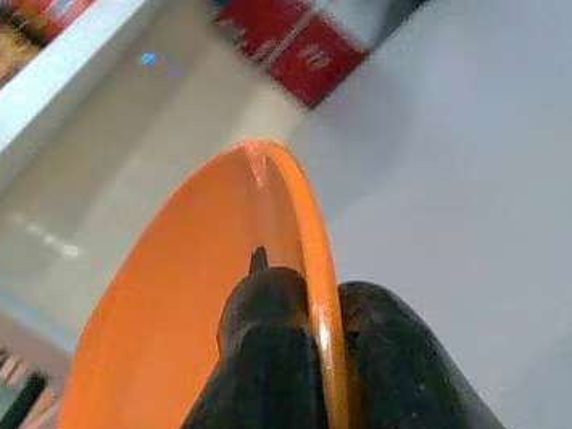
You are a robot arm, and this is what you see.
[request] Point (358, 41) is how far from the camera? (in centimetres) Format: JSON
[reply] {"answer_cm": 89}
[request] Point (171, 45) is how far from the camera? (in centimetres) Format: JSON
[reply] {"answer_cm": 90}
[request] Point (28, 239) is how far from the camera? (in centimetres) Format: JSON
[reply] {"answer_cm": 67}
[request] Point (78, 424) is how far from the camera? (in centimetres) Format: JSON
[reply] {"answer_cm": 26}
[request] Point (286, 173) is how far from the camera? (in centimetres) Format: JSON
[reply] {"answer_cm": 11}
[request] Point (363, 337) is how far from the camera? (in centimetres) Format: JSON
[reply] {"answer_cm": 7}
